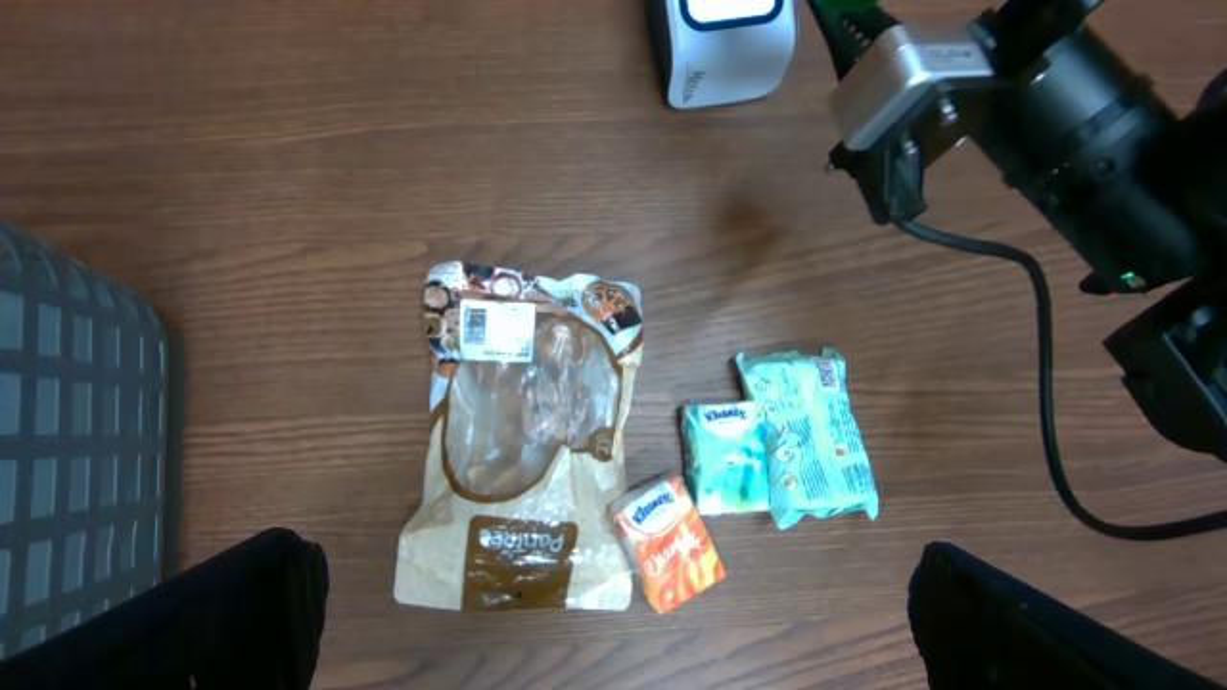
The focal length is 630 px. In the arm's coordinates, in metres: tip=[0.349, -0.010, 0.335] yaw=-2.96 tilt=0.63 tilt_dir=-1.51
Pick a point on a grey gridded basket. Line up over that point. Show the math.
Grey gridded basket: pixel (87, 353)
Going straight down, the gripper lands at: (569, 478)
Gap right in the image ≈ -0.245 m
Gap up in the image ≈ 0.062 m
Image right, in the arm's axes = (cos(yaw), sin(yaw)) = (cos(-2.96), sin(-2.96)) = (-0.984, -0.181)
Image up, in the arm's axes = (-sin(yaw), cos(yaw)) = (0.181, -0.984)
Move = gap right × image right + gap up × image up = -0.245 × (-0.984, -0.181) + 0.062 × (0.181, -0.984) = (0.252, -0.017) m
New position = tip + move = (0.349, -0.010) + (0.252, -0.017) = (0.601, -0.027) m
Length of the move = √(0.252² + (-0.017)²) = 0.253 m
Already lined up (within 0.02 m)? 0.253 ≥ 0.02, so no
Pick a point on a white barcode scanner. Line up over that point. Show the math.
White barcode scanner: pixel (721, 39)
Going straight down, the gripper lands at: (569, 478)
Gap right in the image ≈ 0.095 m
Gap up in the image ≈ 0.294 m
Image right, in the arm's axes = (cos(yaw), sin(yaw)) = (cos(-2.96), sin(-2.96)) = (-0.984, -0.181)
Image up, in the arm's axes = (-sin(yaw), cos(yaw)) = (0.181, -0.984)
Move = gap right × image right + gap up × image up = 0.095 × (-0.984, -0.181) + 0.294 × (0.181, -0.984) = (-0.040, -0.306) m
New position = tip + move = (0.349, -0.010) + (-0.040, -0.306) = (0.309, -0.316) m
Length of the move = √((-0.040)² + (-0.306)²) = 0.309 m
Already lined up (within 0.02 m)? 0.309 ≥ 0.02, so no
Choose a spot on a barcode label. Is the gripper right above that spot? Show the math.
Barcode label: pixel (495, 322)
Going straight down, the gripper lands at: (569, 478)
Gap right in the image ≈ -0.051 m
Gap up in the image ≈ 0.100 m
Image right, in the arm's axes = (cos(yaw), sin(yaw)) = (cos(-2.96), sin(-2.96)) = (-0.984, -0.181)
Image up, in the arm's axes = (-sin(yaw), cos(yaw)) = (0.181, -0.984)
Move = gap right × image right + gap up × image up = -0.051 × (-0.984, -0.181) + 0.100 × (0.181, -0.984) = (0.068, -0.089) m
New position = tip + move = (0.349, -0.010) + (0.068, -0.089) = (0.417, -0.099) m
Length of the move = √(0.068² + (-0.089)²) = 0.112 m
Lined up (within 0.02 m)? 0.112 ≥ 0.02, so no
